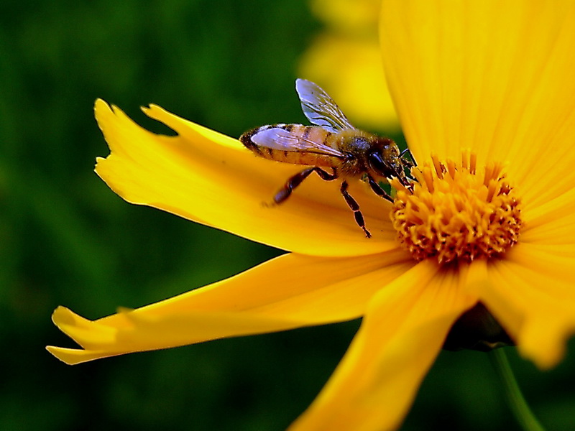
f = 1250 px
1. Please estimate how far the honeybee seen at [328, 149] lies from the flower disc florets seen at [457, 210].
1.3 cm
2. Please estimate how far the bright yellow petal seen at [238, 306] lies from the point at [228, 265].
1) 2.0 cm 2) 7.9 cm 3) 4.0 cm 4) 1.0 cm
3) 4.0 cm
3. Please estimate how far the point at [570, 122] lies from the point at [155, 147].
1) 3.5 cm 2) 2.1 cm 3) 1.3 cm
1) 3.5 cm
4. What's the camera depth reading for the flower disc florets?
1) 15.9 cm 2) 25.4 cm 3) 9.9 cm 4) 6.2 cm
3) 9.9 cm
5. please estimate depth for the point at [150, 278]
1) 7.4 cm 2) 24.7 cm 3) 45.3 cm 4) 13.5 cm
4) 13.5 cm
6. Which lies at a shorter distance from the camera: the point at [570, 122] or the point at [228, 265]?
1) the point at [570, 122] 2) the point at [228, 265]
1) the point at [570, 122]
